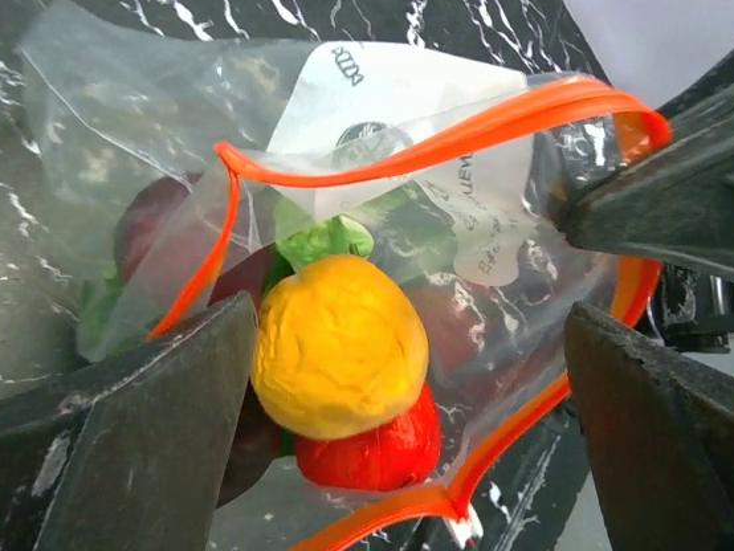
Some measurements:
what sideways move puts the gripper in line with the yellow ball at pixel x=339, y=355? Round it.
Left by 2 cm.
